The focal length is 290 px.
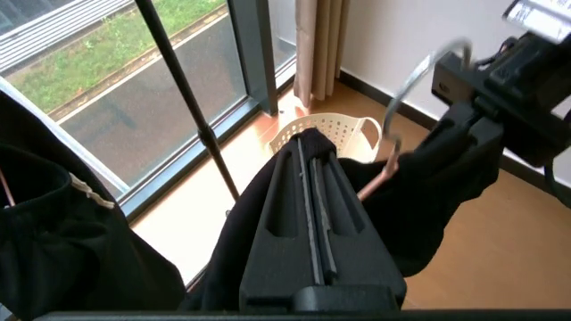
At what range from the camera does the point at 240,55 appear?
146.1cm

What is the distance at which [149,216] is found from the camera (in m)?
1.42

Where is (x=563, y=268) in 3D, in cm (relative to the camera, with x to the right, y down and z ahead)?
(113.5, 43.7, 116.6)

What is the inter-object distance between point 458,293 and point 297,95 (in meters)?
1.23

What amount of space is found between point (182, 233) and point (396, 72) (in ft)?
4.34

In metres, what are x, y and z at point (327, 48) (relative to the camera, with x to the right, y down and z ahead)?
(0.220, -0.554, 1.423)

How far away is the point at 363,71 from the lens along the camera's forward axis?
1.62m

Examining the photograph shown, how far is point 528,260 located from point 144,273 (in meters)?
1.46

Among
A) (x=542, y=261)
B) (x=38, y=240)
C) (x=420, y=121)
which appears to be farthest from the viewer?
(x=420, y=121)

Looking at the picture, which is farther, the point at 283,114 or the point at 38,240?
the point at 283,114

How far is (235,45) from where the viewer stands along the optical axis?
142.4cm

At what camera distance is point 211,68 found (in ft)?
4.56

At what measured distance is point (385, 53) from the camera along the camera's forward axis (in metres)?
1.45

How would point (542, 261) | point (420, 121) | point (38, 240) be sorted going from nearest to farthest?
point (38, 240) < point (542, 261) < point (420, 121)

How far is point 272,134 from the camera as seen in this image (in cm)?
162.8

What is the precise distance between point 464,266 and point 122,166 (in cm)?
154.4

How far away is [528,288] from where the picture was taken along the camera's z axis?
114.1 centimetres

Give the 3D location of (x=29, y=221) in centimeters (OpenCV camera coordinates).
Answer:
(-26.0, 6.2, 29.5)

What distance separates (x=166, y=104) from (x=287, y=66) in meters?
0.84

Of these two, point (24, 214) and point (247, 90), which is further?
point (247, 90)

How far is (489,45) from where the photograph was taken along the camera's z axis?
111.4cm

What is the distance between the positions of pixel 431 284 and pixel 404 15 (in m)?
1.15
